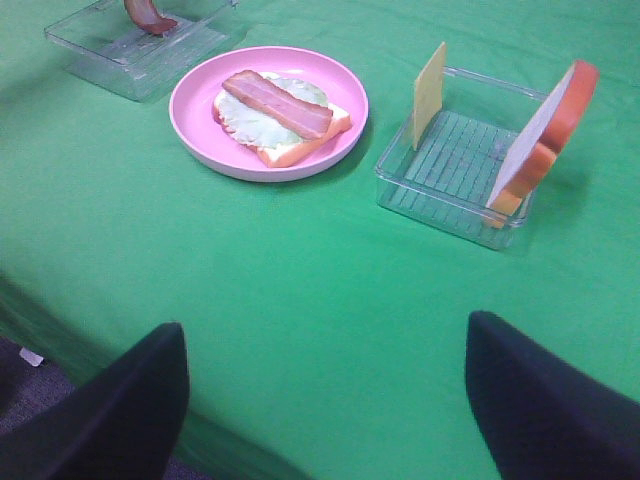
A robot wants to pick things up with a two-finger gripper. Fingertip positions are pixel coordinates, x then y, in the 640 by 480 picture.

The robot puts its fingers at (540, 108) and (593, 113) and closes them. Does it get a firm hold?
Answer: Yes

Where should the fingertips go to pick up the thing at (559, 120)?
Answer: [[542, 97], [597, 111]]

